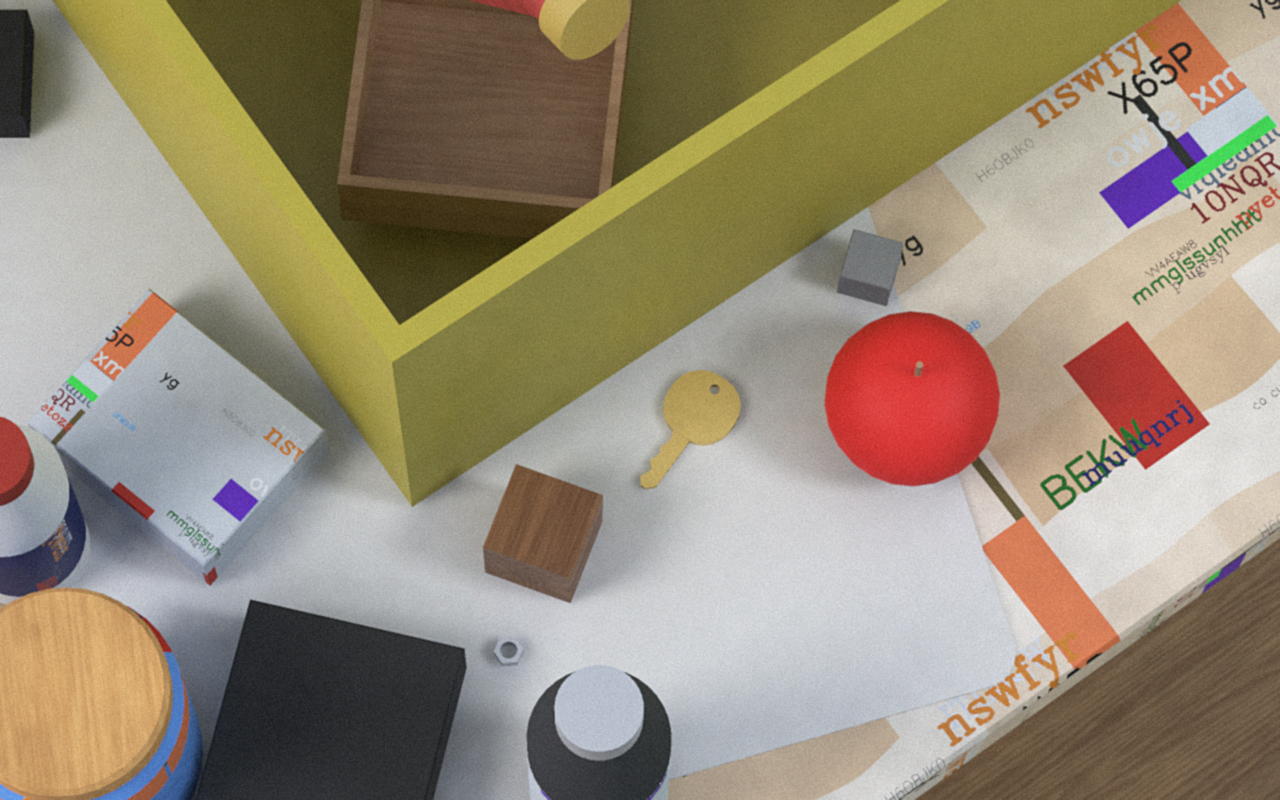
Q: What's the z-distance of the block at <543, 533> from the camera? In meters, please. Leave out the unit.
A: 1.59
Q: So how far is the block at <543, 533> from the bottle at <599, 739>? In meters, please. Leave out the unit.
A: 0.15
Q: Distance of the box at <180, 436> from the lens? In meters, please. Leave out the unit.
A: 1.60
